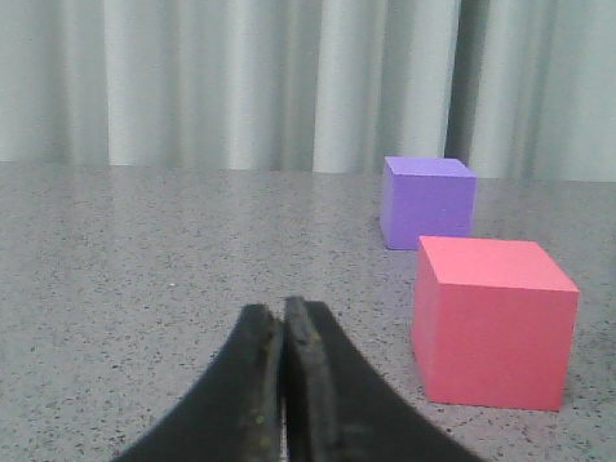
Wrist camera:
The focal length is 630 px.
Relative to the camera, the spot at (75, 422) sits at a depth of 10.8 inches.
Of the spot at (238, 260) and the spot at (540, 83), the camera is closer to the spot at (238, 260).
As for the spot at (292, 435) and the spot at (150, 251), the farther away is the spot at (150, 251).
Measured from the camera, the spot at (364, 230) is 20.8 inches away.
The estimated depth of the spot at (541, 380) from the camera is 11.7 inches.
Taking depth into account, the spot at (292, 435) and the spot at (238, 260) are 13.8 inches apart.
